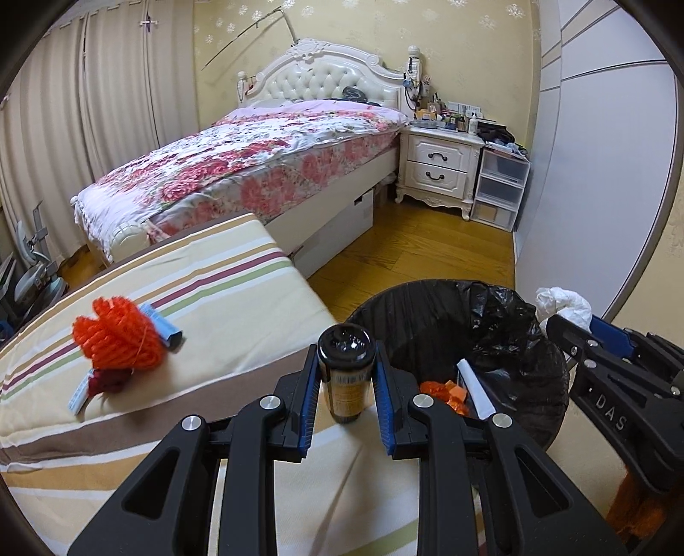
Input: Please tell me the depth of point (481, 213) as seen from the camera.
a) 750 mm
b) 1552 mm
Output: b
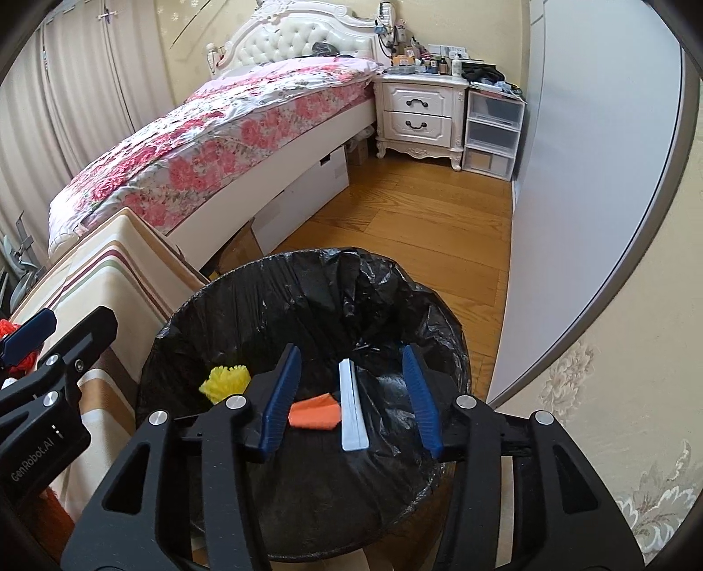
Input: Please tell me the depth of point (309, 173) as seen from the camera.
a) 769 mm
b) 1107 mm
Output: b
